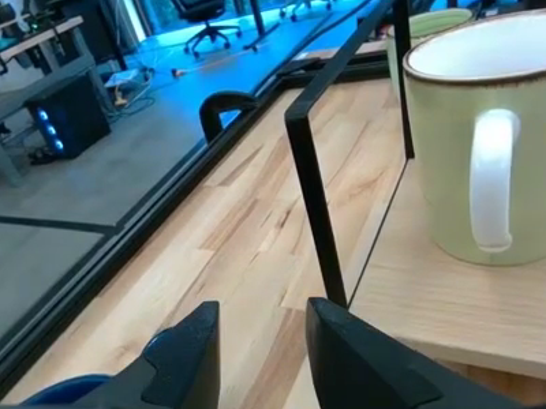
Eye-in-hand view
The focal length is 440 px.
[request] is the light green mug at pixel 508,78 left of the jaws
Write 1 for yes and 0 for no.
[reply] 0
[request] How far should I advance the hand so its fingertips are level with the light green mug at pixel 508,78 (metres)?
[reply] 0.109 m along the approach axis.
